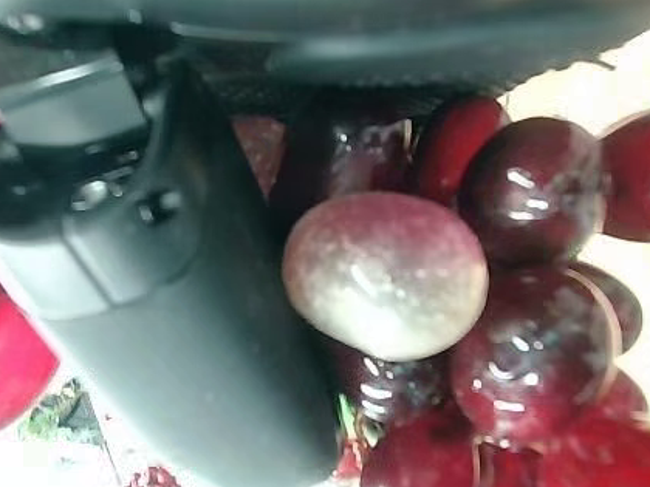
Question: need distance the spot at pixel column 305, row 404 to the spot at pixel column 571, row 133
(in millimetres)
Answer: 60

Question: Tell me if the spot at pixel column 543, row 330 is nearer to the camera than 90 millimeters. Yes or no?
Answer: Yes.

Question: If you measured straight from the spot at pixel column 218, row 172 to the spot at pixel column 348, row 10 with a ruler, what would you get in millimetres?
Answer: 25

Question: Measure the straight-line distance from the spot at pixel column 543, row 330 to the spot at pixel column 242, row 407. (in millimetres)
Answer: 47

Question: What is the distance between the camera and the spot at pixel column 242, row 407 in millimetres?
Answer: 71

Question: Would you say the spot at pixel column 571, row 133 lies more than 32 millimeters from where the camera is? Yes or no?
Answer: Yes.

